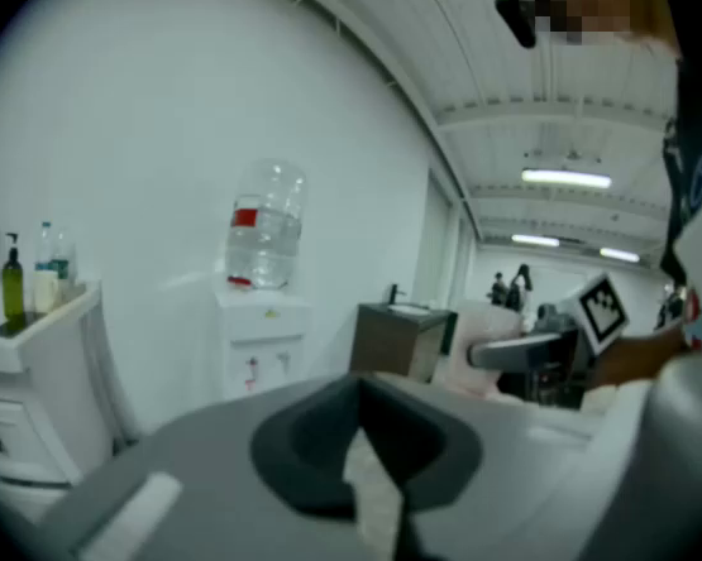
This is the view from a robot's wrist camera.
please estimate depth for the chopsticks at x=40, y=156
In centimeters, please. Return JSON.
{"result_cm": null}

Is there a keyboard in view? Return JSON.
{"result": false}

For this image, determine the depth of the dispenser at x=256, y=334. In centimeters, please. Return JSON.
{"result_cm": 51.5}

